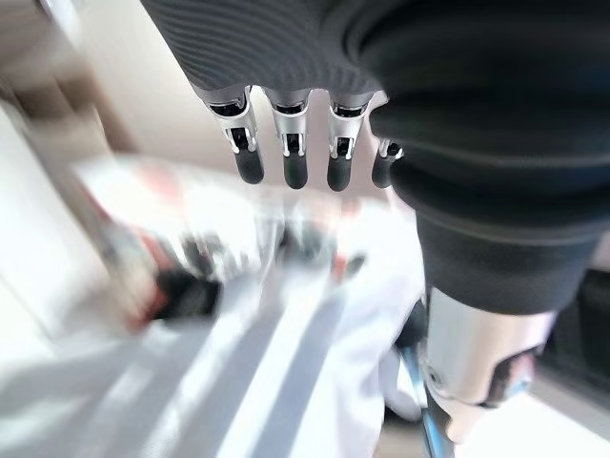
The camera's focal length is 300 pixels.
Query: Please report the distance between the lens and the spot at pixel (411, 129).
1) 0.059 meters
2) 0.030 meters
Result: 1
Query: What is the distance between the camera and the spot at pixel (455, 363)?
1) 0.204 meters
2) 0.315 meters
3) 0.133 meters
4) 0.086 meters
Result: 4
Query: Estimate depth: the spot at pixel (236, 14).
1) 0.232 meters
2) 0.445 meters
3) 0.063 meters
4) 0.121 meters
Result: 3
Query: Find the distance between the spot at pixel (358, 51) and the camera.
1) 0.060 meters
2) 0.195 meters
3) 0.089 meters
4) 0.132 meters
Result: 1
